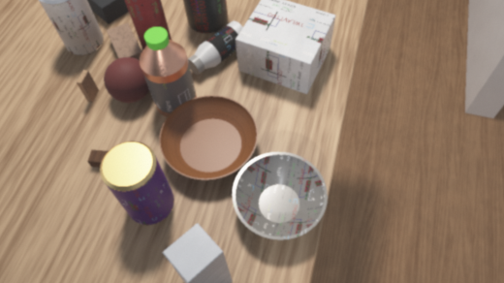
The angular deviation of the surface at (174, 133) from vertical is 47°.
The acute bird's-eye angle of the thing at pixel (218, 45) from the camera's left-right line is 45°.
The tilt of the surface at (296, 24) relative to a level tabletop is 0°.
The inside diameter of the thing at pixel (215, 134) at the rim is 14 centimetres.
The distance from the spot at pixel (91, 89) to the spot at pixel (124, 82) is 8 centimetres.
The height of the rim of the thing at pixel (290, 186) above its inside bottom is 3 centimetres.
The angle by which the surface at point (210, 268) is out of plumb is 1°.
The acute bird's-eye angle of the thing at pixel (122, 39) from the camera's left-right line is 64°.
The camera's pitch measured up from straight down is 30°.
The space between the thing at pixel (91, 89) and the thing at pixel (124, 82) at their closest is 2 centimetres.
